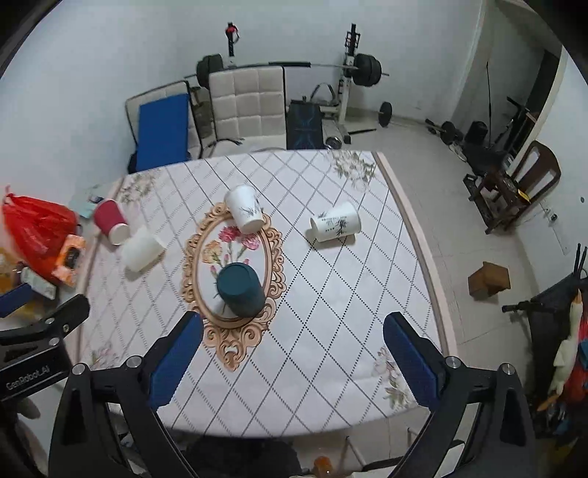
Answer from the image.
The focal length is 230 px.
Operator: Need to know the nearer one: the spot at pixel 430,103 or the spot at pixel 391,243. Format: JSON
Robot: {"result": "spot at pixel 391,243"}
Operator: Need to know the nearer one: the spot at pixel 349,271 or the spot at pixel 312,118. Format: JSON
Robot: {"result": "spot at pixel 349,271"}
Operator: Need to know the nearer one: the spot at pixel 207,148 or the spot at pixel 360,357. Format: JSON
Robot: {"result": "spot at pixel 360,357"}
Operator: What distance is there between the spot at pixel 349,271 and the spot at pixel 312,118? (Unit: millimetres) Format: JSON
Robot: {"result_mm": 1748}
